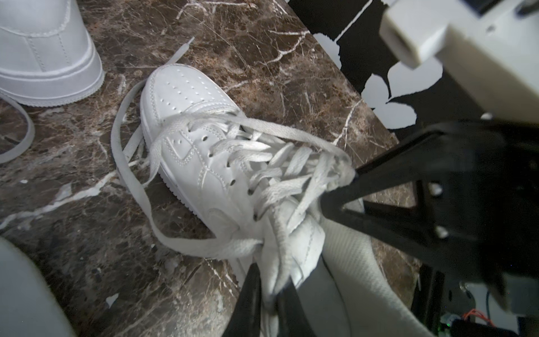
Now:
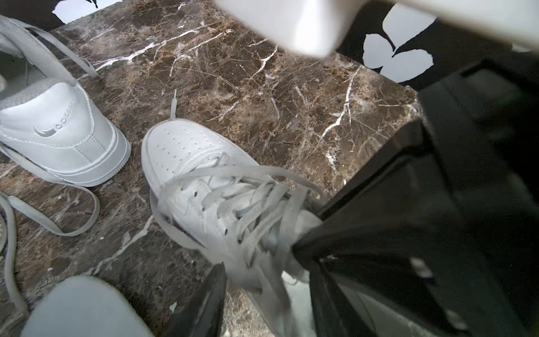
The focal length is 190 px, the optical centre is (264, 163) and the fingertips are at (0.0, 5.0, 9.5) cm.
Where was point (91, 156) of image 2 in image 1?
[47, 61]
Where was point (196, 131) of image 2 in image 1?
[211, 85]
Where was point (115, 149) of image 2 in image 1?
[84, 70]
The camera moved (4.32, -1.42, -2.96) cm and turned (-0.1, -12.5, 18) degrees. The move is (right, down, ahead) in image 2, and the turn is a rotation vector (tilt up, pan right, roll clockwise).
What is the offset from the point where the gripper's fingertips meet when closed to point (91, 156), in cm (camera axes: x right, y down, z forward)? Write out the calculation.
Same point in image 1: (47, 61)
Lens distortion: small, but non-square pixels can throw off triangulation
Depth: about 18.9 cm
Right of the camera = (x - centre x) * depth / focal length = (91 - 264) * 18.9 / 190 = -17.2 cm
Down from the camera = (y - centre y) * depth / focal length = (156 - 163) * 18.9 / 190 = -0.7 cm
Offset = (right, down, depth) - fingertips = (-17.2, -0.7, 18.9) - (0.0, 5.0, 9.5) = (-17.2, -5.7, 9.4) cm
Is that point where the fingertips would close? no
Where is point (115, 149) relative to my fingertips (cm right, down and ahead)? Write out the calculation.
Same point in image 1: (84, 70)
Lens distortion: small, but non-square pixels can throw off triangulation
Depth: about 21.2 cm
Right of the camera: about -16.7 cm
Down from the camera: about -1.4 cm
Offset = (right, down, depth) - fingertips = (-16.7, -1.4, 21.2) - (0.0, 5.0, 9.5) = (-16.7, -6.4, 11.7) cm
Is that point where the fingertips would close? no
